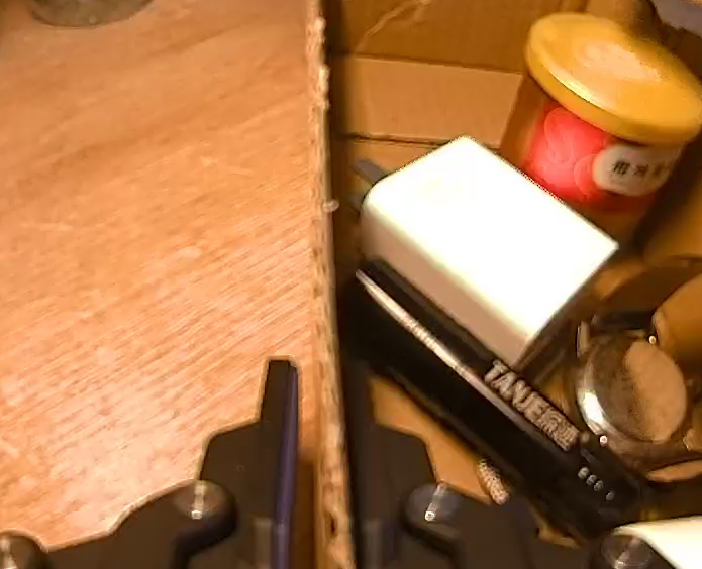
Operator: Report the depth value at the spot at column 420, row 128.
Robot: It's about 219 mm away.
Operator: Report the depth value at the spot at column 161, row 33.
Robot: It's about 245 mm away.
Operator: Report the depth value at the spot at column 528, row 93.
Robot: It's about 159 mm away.
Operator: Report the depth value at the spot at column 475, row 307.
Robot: It's about 142 mm away.
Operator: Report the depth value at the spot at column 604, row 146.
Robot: It's about 147 mm away.
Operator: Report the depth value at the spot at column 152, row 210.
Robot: It's about 183 mm away.
